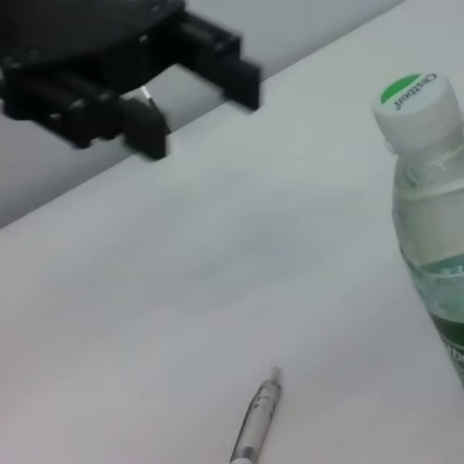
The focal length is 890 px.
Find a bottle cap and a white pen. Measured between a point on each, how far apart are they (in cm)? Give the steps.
Bottle cap: at (419, 110), depth ≈ 33.3 cm
White pen: at (256, 425), depth ≈ 47.4 cm
Gap across the image ≈ 17.9 cm
Depth gap = 47.4 - 33.3 = 14.1 cm
Total distance = √(gap across the image² + depth gap²) = √(17.9² + 14.1²) = 22.8 cm
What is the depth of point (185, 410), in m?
0.516
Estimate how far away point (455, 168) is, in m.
0.347
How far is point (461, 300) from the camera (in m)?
0.363
